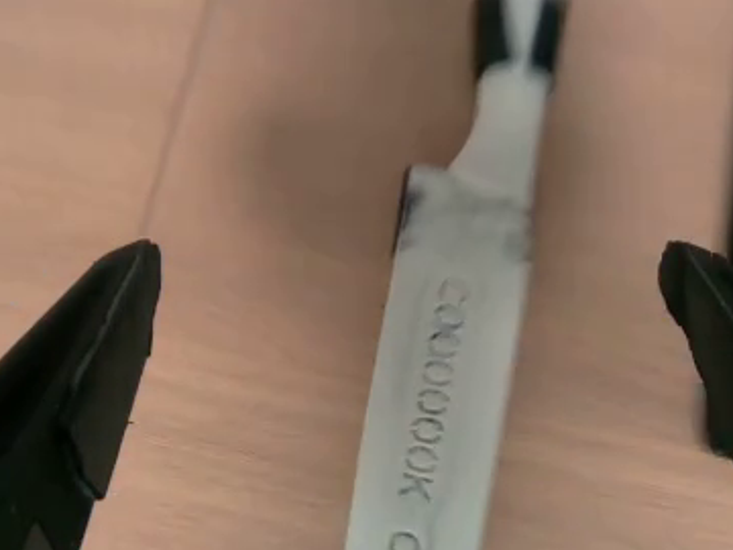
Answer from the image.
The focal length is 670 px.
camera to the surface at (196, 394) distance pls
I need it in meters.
0.234 m

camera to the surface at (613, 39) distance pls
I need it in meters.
0.257 m

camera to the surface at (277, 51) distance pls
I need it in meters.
0.263 m

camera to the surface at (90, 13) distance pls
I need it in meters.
0.270 m

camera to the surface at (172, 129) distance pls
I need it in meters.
0.257 m

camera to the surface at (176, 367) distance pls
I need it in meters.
0.236 m

